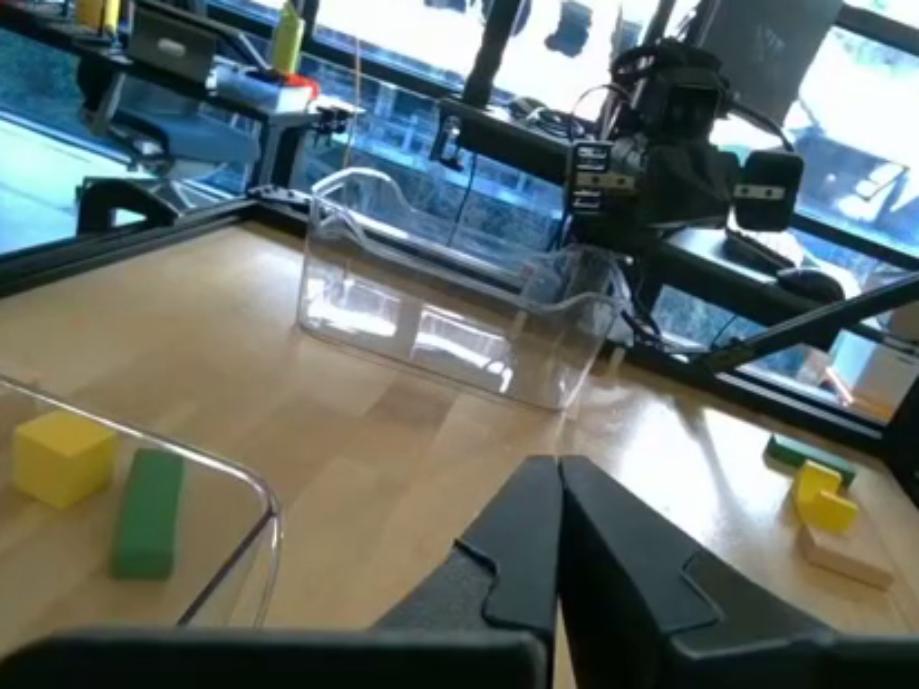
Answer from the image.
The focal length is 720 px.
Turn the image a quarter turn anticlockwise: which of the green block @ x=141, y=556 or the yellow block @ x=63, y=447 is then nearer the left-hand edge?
The yellow block.
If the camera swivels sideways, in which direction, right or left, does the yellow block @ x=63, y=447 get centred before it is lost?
Left.
